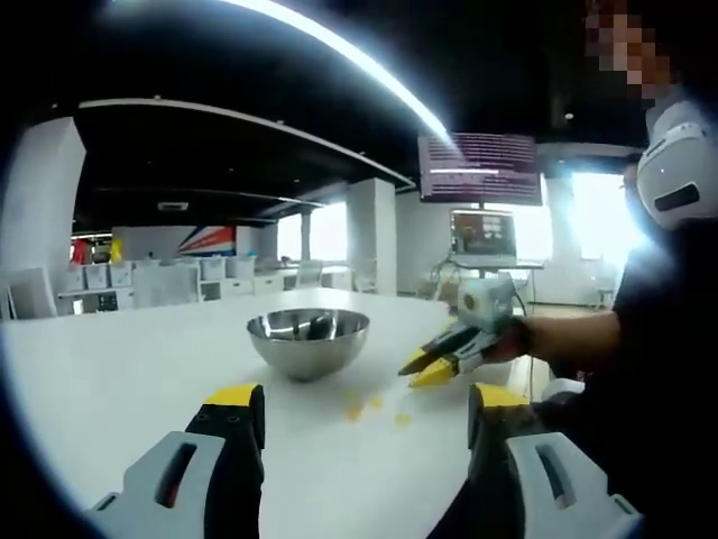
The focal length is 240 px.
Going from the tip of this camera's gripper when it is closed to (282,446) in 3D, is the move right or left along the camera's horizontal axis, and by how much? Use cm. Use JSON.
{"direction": "left", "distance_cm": 8.4}

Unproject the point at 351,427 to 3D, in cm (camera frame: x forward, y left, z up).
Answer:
(22.9, 1.6, -17.2)

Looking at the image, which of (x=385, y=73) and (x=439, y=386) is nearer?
(x=439, y=386)

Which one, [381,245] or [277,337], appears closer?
[277,337]

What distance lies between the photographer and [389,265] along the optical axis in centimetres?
489.4

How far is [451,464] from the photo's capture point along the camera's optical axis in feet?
0.518

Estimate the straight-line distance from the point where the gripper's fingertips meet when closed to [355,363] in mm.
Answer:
308

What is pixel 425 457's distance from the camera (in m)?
0.173

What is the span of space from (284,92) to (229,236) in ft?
15.844

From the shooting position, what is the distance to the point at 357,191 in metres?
4.791

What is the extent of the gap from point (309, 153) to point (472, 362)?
403.3 cm

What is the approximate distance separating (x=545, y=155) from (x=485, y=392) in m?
4.416

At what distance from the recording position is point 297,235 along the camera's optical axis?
18.387 feet

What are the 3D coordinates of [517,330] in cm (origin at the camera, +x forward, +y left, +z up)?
(30.2, -23.1, -8.5)

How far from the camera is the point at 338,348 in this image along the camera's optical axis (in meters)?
0.296

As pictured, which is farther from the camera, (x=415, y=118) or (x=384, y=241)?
(x=384, y=241)

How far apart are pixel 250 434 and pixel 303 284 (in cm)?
287.3

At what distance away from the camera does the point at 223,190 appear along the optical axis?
14.602ft

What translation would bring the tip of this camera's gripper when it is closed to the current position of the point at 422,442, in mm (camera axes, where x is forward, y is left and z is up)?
(72, -61, -124)

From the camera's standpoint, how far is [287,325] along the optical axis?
40.8 cm

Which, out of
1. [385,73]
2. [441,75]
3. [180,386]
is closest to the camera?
[180,386]

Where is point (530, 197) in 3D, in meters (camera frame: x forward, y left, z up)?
(0.858, -0.751, 0.354)

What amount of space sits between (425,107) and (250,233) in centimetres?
537.8

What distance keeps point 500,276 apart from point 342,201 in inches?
206.09

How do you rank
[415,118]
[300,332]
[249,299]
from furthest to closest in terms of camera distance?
[415,118], [249,299], [300,332]

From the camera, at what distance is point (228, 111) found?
77.15 inches

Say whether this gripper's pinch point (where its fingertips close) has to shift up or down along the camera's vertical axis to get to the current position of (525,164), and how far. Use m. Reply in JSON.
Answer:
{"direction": "up", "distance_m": 0.561}
